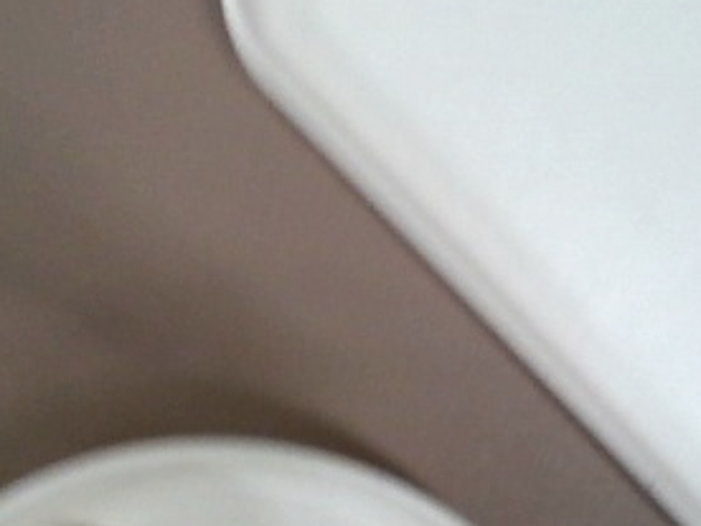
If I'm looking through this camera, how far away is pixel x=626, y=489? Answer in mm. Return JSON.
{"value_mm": 263}

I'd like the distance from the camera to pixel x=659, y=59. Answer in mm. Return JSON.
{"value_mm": 245}

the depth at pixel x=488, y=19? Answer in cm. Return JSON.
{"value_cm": 24.2}

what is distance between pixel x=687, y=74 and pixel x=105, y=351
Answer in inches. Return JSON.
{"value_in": 6.3}

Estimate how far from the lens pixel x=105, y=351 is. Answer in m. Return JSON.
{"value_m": 0.251}

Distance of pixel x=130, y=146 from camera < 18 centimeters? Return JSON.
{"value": false}

